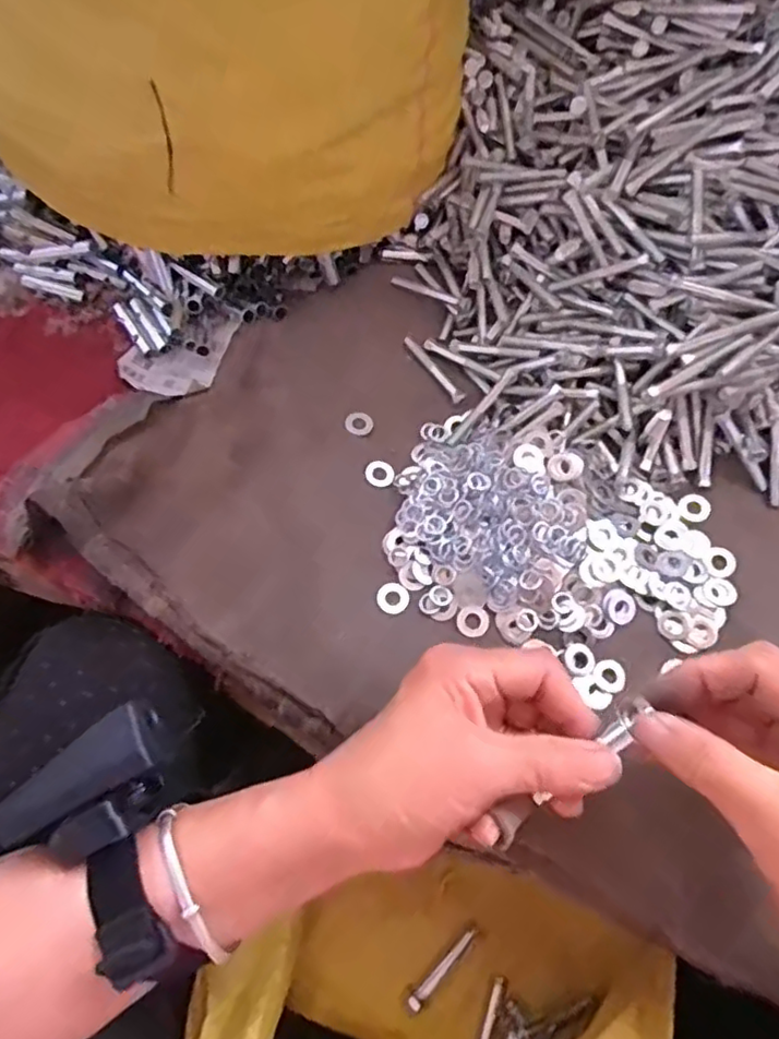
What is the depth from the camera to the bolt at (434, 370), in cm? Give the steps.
Edge pixels: (404, 338), (461, 402)
True span across the line of sight ≈ 5.3 cm
Apparent span = sqrt((461 - 404)^2 + (402 - 338)^2) = 86 px
Focal length ≈ 660 px
Distance from the camera = focal length * true span / apparent span = 660 * 5.3 / 86 = 40.7 cm
